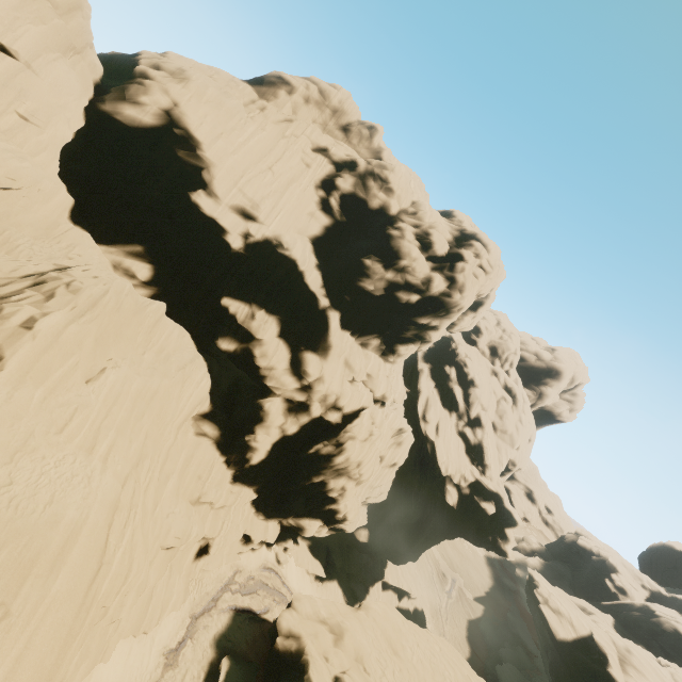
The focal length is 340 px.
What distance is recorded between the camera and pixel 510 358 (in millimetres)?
60281

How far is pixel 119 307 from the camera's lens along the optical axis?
1858 centimetres

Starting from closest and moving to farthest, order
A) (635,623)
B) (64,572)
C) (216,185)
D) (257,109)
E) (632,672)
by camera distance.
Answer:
(64,572)
(216,185)
(257,109)
(632,672)
(635,623)

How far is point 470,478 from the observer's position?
44375 mm

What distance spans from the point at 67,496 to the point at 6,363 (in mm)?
5795

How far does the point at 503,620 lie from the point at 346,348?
6420 centimetres

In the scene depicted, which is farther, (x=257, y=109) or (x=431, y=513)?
(x=431, y=513)

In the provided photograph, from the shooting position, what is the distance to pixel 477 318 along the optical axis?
42.7 m

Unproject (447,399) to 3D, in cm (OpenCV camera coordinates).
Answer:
(1573, 862, 5059)

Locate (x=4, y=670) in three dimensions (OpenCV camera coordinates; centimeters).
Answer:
(-968, 950, 982)

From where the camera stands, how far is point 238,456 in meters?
26.7

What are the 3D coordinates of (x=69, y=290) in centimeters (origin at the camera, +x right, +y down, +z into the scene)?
(-1315, -245, 1653)

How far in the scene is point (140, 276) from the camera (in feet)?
87.3

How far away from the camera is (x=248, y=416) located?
89.5 ft

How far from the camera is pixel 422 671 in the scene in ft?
74.5

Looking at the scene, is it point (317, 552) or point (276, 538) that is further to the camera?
point (317, 552)

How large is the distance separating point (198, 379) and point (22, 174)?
15.5m

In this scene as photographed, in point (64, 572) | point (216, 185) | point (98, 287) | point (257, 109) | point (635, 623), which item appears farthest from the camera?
point (635, 623)

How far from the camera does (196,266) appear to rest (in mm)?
28469

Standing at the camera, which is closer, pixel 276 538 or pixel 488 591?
pixel 276 538

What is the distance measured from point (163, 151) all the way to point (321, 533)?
35.9 m

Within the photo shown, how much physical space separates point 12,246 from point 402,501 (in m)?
43.8

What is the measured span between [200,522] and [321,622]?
10722 millimetres
